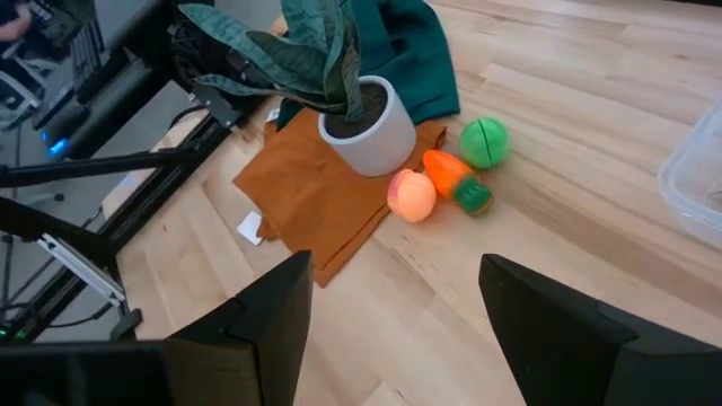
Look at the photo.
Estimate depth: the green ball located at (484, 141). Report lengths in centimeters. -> About 35.3cm
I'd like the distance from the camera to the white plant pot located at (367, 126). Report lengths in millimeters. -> About 396mm
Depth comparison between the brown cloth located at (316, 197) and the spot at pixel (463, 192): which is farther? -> The brown cloth located at (316, 197)
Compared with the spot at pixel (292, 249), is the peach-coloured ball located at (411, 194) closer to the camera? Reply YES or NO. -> YES
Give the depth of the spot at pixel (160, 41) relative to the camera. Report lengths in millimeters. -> About 769mm
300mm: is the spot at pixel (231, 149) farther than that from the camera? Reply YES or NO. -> YES
